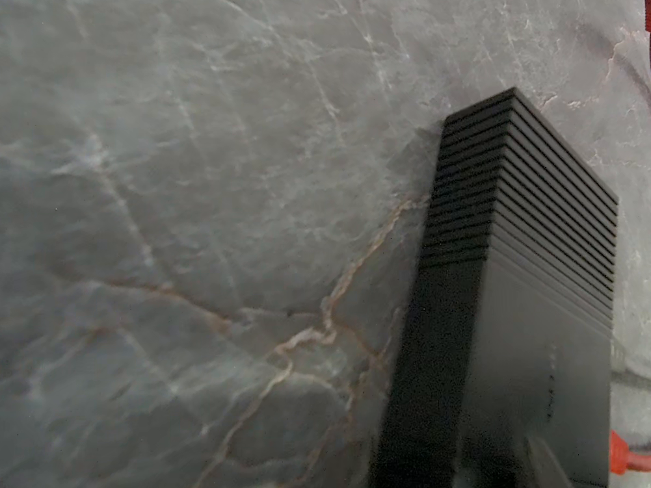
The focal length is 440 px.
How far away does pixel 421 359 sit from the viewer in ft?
0.34

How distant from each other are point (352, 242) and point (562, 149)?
0.07m

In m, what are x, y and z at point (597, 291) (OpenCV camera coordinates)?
(0.085, 0.015, 0.124)

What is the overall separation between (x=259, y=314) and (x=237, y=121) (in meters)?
0.04

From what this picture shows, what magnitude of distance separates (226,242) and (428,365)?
0.167 ft

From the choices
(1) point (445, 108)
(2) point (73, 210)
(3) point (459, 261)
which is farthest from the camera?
(1) point (445, 108)

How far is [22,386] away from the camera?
0.258 feet

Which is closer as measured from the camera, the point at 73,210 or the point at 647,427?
the point at 73,210

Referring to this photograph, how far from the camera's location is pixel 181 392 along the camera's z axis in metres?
0.09

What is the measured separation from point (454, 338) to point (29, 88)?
3.47 inches

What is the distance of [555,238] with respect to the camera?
0.12 meters

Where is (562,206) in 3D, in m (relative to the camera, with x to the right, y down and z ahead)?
(0.071, -0.010, 0.119)

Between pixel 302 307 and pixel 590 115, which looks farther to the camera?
pixel 590 115

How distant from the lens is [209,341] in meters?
0.09

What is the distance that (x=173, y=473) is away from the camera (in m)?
0.09

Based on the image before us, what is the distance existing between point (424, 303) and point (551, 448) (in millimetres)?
46

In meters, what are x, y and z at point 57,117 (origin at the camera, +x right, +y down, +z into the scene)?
(-0.042, -0.020, 0.085)

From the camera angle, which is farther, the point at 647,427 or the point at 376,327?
the point at 647,427

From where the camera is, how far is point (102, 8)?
0.296ft

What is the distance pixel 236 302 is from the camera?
95 mm

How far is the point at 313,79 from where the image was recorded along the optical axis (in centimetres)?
11.1

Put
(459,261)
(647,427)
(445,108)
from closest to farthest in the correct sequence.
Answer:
(459,261) → (445,108) → (647,427)

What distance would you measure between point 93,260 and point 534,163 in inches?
4.08
